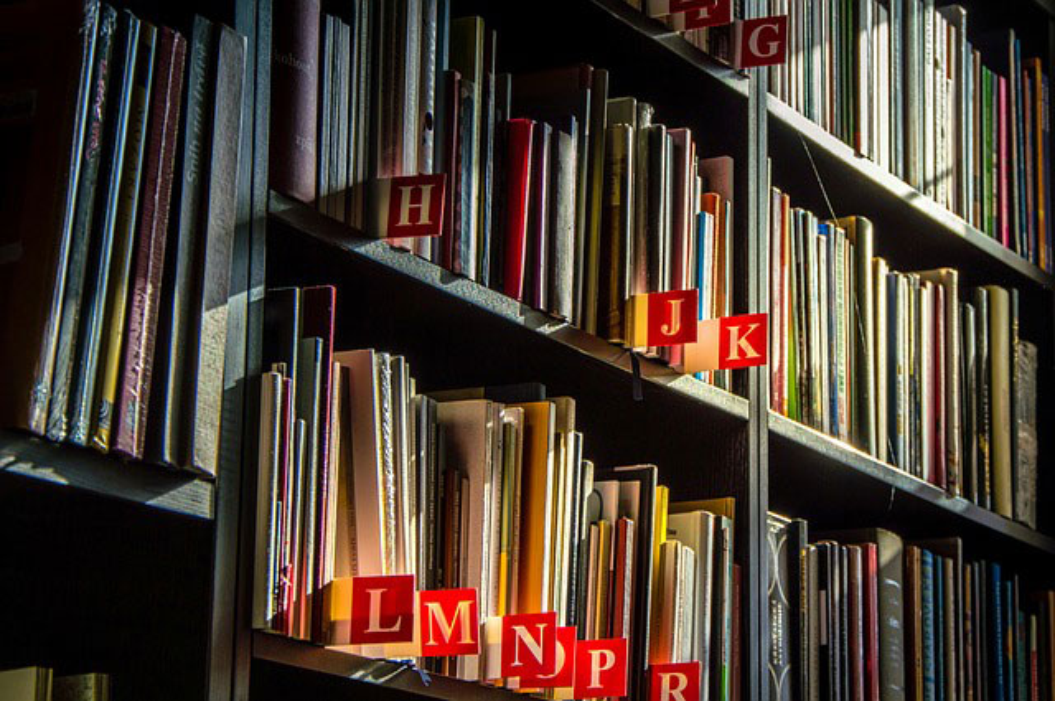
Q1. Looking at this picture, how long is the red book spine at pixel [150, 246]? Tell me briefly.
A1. Approximately 0.3 m.

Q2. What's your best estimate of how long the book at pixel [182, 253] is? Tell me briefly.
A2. My estimate is 0.3 m.

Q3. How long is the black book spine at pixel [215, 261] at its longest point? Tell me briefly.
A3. It measures roughly 0.3 m.

